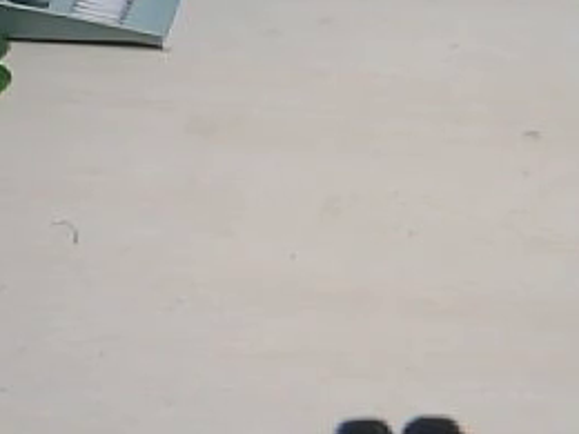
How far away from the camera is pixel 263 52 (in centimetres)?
59.3

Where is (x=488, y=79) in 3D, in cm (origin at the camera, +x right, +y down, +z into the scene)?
(10.3, -7.2, 56.1)

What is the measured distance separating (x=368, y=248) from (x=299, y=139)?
92 mm

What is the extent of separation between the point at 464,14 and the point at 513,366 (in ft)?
0.98

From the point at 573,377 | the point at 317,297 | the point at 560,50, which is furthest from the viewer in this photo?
the point at 560,50

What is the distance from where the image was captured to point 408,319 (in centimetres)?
40.6

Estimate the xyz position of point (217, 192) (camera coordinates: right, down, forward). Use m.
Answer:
(-0.031, -0.011, 0.482)

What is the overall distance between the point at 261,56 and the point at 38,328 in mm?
233

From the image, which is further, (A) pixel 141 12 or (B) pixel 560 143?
(A) pixel 141 12

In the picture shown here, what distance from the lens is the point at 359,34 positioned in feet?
2.00

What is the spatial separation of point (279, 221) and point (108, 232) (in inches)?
2.77

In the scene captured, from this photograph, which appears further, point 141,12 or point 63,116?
point 141,12

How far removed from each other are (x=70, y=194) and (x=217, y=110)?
9.4cm

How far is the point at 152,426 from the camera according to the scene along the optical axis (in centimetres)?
36.7

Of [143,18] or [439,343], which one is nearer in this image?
[439,343]

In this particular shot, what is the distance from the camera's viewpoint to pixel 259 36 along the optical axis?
24.07 inches

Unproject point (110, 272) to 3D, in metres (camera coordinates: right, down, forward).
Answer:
(-0.070, 0.022, 0.437)

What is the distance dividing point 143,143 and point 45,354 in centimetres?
14.6

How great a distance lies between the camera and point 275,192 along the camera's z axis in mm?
480

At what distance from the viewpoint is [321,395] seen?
14.77 inches

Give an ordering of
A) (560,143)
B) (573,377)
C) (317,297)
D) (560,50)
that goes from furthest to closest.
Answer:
1. (560,50)
2. (560,143)
3. (317,297)
4. (573,377)

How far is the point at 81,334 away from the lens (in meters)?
0.41

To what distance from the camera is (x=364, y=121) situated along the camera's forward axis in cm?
52.8
